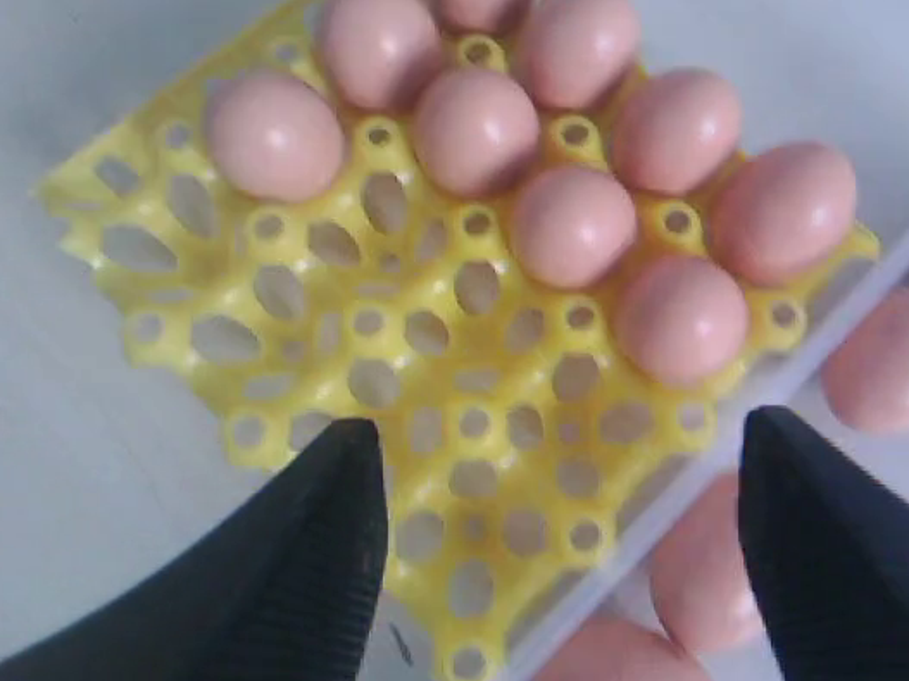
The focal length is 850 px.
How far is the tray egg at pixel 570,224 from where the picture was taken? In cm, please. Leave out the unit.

26.2

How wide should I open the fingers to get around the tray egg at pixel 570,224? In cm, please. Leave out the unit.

3.7

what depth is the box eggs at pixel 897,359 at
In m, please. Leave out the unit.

0.278

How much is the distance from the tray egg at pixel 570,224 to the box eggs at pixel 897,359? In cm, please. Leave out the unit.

11.7

